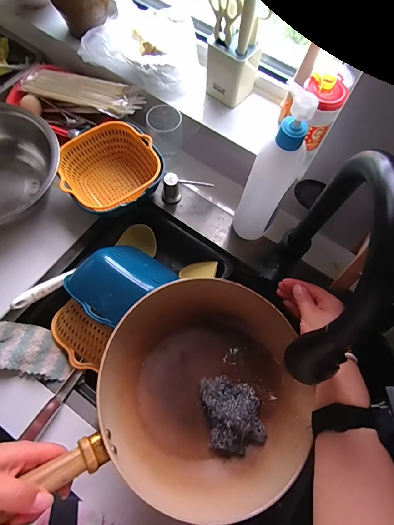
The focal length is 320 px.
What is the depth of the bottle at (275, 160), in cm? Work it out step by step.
Endpoints: (310, 92), (245, 240)
Actual size ≈ 25.2 cm
Size in pixels = sqrt((310 - 245)^2 + (240 - 92)^2) = 162 px
Depth = focal length * actual size / size in pixels = 320 * 25.2 / 162 = 49.8 cm
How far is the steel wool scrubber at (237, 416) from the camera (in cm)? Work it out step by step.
Endpoints: (223, 375), (238, 457)
Actual size ≈ 11.6 cm
Size in pixels = sqrt((238 - 223)^2 + (457 - 375)^2) = 83 px
Depth = focal length * actual size / size in pixels = 320 * 11.6 / 83 = 44.7 cm
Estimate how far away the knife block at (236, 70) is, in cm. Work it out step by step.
Endpoints: (236, 33), (235, 107)
Actual size ≈ 13.9 cm
Size in pixels = sqrt((236 - 235)^2 + (107 - 33)^2) = 74 px
Depth = focal length * actual size / size in pixels = 320 * 13.9 / 74 = 60.1 cm
